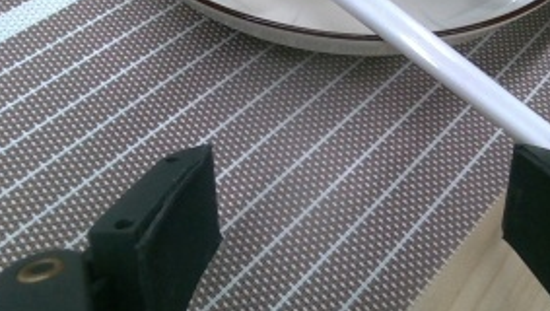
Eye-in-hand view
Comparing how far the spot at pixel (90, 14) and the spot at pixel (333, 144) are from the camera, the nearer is the spot at pixel (333, 144).
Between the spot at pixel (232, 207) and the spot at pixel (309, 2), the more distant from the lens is the spot at pixel (309, 2).
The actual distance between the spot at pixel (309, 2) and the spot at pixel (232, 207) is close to 7.7 centimeters.
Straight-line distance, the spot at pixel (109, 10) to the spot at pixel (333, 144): 9.5 centimeters.
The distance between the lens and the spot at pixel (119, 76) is 14.4 centimeters.
